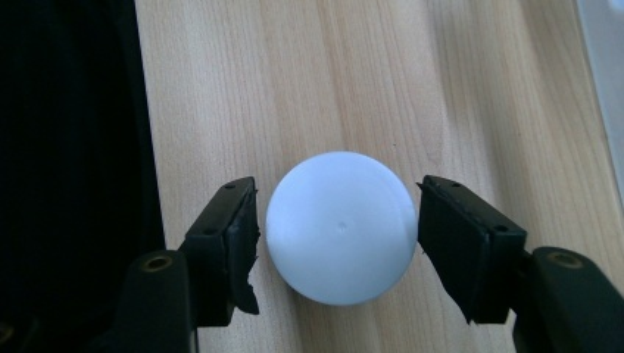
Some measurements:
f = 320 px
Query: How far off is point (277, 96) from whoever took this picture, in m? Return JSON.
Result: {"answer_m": 0.142}
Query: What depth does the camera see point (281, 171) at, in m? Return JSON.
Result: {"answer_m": 0.139}
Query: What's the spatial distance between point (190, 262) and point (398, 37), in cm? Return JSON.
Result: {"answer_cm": 12.9}
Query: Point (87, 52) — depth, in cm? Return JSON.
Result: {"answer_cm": 14.6}
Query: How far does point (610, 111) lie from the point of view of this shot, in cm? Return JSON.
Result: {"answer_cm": 14.1}
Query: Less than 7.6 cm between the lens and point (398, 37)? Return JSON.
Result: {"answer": false}
